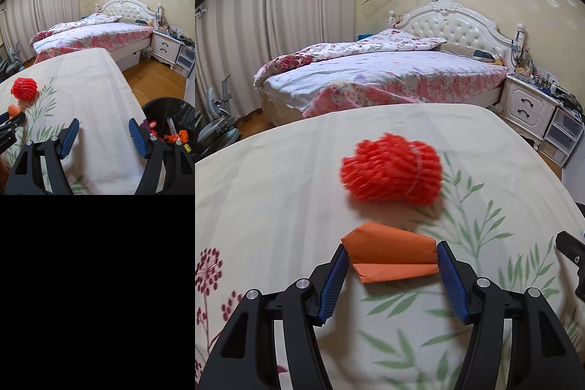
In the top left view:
1. What distance separates the white nightstand seen at (164, 45) from the camera?
(A) 2098 millimetres (B) 527 millimetres (C) 4186 millimetres (D) 1052 millimetres
(D)
2. How much farther than the bed seen at (96, 35) is the wooden floor seen at (153, 79) from the camera?
(A) 336 millimetres (B) 474 millimetres
(B)
3. camera to point (166, 137) distance pls
(A) 205 millimetres (B) 345 millimetres (C) 121 millimetres
(A)
4. Can you tell me whether point (74, 94) or point (86, 155) is closer to the camera?
(A) point (86, 155) (B) point (74, 94)
(A)
5. Find the distance between point (130, 49) and the camera.
(A) 1002 millimetres (B) 1976 millimetres (C) 3896 millimetres
(A)
6. distance the white nightstand seen at (164, 45) and the bed seen at (96, 35)
(A) 2256 millimetres (B) 1258 millimetres (C) 701 millimetres (D) 4047 millimetres
(B)
